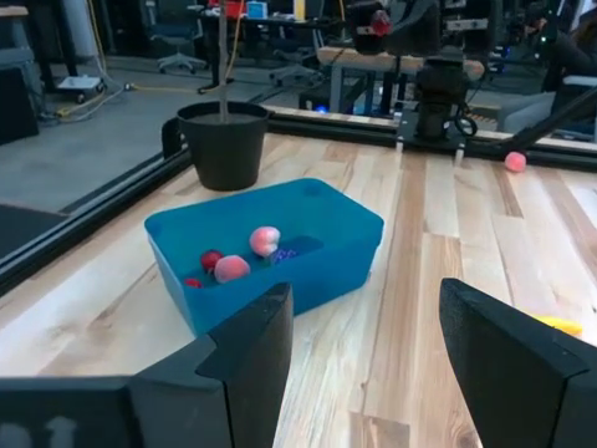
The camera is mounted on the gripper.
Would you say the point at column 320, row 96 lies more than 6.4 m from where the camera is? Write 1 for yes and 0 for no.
0
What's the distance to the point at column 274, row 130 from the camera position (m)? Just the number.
0.817
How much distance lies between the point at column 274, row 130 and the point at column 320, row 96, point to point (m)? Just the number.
2.044
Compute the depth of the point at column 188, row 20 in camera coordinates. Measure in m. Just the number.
5.029
